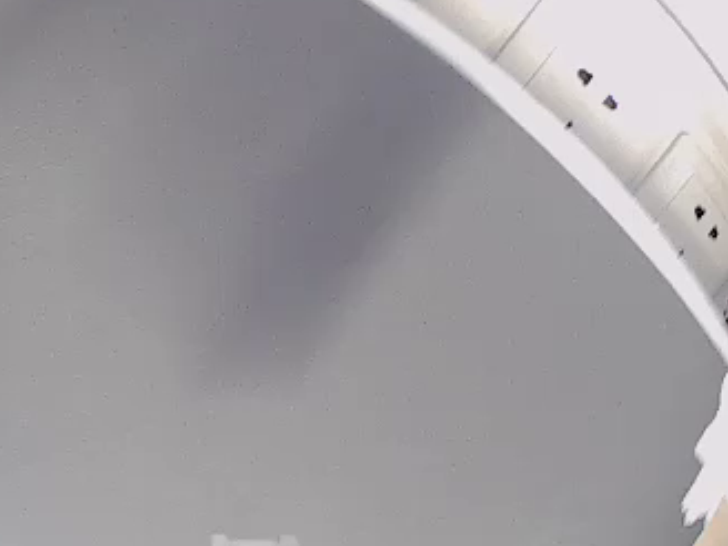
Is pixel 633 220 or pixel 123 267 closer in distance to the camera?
pixel 123 267

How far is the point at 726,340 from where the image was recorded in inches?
5.93

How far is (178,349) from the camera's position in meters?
0.121

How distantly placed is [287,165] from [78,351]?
0.057 metres

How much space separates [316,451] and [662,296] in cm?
9.7

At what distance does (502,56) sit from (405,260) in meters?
0.159

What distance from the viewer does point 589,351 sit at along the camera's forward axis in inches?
5.45

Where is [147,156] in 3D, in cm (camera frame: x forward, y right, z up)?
(12.0, -4.3, 2.3)

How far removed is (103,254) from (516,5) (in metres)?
0.200

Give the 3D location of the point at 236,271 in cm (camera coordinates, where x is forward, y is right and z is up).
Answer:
(12.3, -2.5, 0.0)

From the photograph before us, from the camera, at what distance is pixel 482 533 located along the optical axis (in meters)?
0.133

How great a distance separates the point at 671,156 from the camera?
0.816 ft

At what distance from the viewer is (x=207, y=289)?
0.122m

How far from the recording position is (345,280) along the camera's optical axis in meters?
0.127

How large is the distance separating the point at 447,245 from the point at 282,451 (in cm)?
5.4

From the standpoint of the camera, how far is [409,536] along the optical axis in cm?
13.0

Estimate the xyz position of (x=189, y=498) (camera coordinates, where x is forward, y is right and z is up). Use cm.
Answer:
(12.1, -3.5, -4.8)

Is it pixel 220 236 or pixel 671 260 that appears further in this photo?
pixel 671 260

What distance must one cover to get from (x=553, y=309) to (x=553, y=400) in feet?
0.070

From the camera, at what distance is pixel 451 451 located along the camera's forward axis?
132mm
